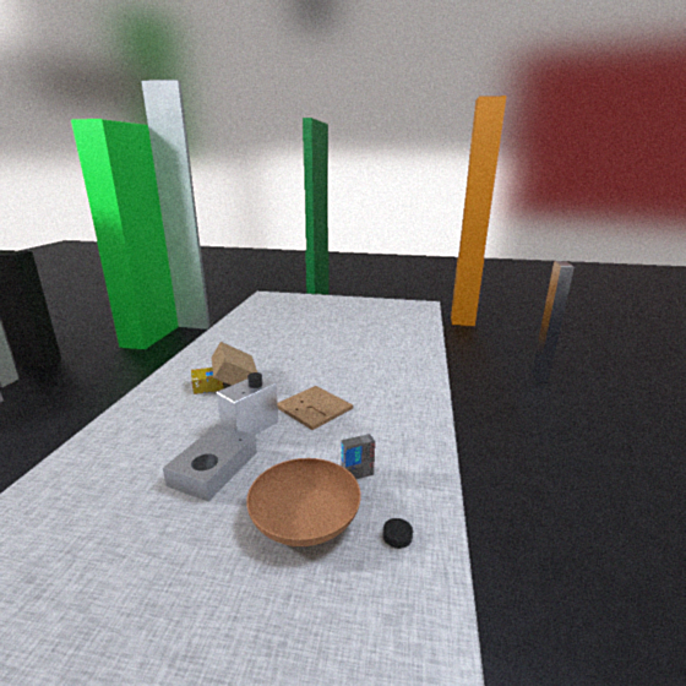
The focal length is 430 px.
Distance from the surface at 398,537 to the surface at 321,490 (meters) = 0.125
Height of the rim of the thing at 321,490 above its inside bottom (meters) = 0.030
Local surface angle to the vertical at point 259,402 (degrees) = 0
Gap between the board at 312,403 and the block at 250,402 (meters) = 0.024
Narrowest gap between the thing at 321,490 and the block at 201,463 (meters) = 0.055
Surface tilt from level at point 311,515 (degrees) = 0
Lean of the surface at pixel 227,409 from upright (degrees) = 0
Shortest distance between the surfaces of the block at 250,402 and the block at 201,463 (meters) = 0.006
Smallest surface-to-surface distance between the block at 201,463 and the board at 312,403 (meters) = 0.097
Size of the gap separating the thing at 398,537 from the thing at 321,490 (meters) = 0.034
